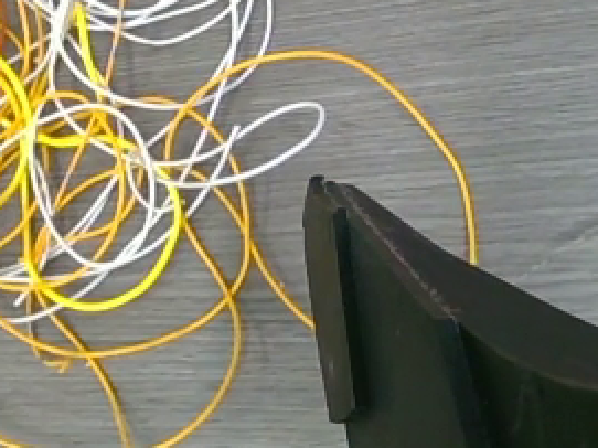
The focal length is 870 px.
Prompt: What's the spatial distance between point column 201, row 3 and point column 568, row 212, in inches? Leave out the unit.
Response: 5.8

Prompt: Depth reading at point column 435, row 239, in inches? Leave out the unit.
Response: 11.9

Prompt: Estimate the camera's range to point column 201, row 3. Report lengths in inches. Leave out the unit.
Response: 12.5

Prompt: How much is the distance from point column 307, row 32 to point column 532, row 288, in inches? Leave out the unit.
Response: 4.5

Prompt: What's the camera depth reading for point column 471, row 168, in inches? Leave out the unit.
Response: 11.9

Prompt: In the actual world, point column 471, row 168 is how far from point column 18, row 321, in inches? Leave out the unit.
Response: 6.6

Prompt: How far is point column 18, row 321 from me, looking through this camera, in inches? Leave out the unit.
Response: 12.1

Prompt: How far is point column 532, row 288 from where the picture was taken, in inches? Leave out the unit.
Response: 11.7

